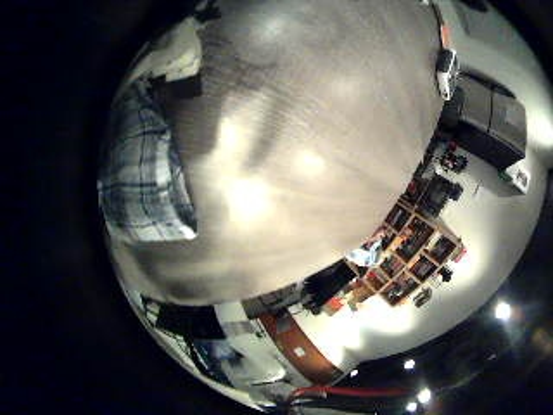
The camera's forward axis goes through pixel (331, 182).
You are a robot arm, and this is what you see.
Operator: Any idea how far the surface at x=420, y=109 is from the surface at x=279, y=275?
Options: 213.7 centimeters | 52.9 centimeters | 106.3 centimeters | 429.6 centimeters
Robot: 52.9 centimeters
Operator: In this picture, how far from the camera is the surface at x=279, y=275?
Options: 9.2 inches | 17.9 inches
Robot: 9.2 inches
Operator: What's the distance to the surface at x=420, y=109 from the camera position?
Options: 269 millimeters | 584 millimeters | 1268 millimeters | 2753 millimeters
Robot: 269 millimeters
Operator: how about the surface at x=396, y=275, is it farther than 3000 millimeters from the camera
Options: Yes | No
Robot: No
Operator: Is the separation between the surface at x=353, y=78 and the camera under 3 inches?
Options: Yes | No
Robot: No
